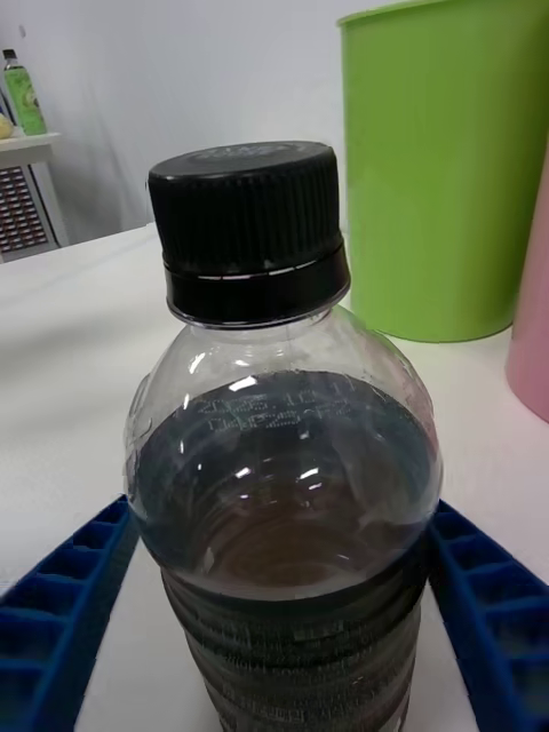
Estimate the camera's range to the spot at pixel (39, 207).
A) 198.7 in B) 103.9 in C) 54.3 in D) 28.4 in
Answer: B
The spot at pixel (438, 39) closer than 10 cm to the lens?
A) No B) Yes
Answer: A
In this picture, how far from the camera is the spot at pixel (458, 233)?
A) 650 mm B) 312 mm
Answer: B
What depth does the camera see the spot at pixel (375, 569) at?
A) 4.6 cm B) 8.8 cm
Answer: B
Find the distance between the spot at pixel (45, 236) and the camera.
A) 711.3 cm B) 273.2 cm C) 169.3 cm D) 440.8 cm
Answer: B
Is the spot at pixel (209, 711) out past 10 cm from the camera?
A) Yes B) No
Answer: A
